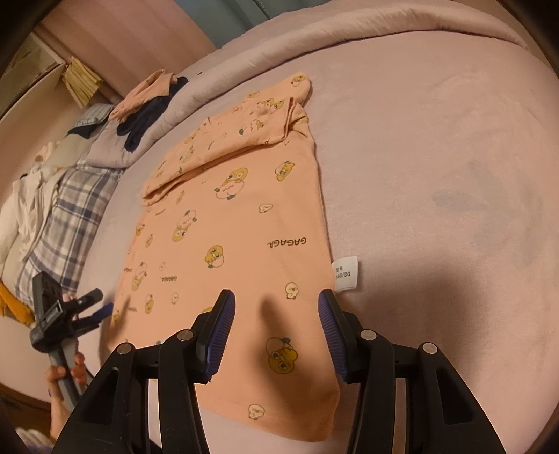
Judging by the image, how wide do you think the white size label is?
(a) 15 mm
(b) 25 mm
(a) 15 mm
